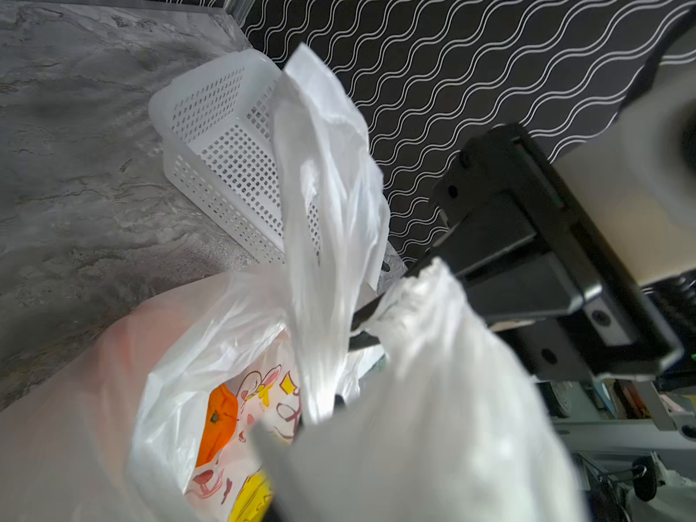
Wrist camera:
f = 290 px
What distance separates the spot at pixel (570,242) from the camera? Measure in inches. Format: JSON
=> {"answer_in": 4}
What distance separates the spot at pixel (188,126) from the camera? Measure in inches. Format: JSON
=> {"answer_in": 14}
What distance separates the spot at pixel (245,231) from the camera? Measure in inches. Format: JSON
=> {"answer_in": 15}
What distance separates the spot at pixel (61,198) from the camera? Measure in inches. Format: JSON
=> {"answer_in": 11}
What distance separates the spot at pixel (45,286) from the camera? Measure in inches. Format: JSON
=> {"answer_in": 10}
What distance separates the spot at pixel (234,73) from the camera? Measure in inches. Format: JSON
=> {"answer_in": 15}
